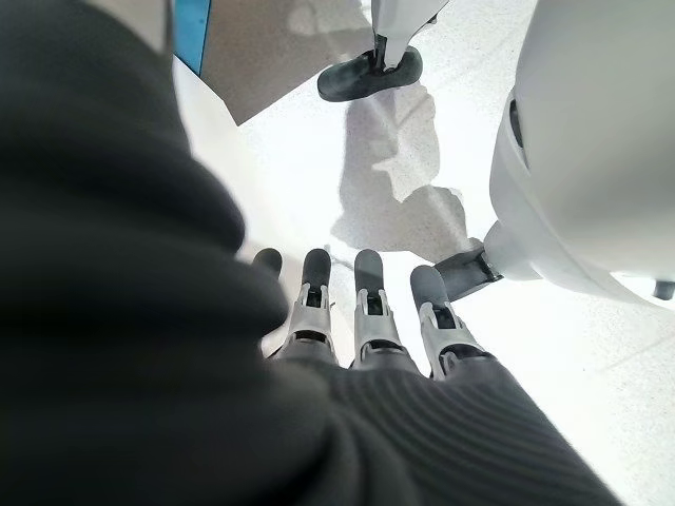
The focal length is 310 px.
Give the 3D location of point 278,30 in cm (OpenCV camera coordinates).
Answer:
(-5.8, -41.6, 56.3)

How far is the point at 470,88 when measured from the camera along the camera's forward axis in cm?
50.0

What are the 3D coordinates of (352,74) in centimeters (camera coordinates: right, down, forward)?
(6.8, -30.0, 50.5)

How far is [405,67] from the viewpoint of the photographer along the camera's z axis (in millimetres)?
495

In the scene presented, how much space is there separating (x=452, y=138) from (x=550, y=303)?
287 mm

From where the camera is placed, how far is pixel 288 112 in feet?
1.78

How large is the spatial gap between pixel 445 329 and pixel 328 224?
42.7 cm

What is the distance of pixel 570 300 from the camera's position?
44.8 centimetres

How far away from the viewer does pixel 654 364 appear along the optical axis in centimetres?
42.2

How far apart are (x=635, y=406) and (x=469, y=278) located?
287mm

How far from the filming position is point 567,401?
434 millimetres

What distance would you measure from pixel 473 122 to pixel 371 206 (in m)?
0.21

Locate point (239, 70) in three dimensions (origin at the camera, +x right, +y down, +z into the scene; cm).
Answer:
(-12.9, -34.2, 56.2)

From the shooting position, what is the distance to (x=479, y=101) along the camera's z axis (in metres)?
0.50

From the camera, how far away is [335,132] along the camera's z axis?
1.732 feet

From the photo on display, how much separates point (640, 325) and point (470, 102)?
0.41 m

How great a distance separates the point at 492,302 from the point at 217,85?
58.8 centimetres

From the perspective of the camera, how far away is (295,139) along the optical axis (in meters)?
0.54
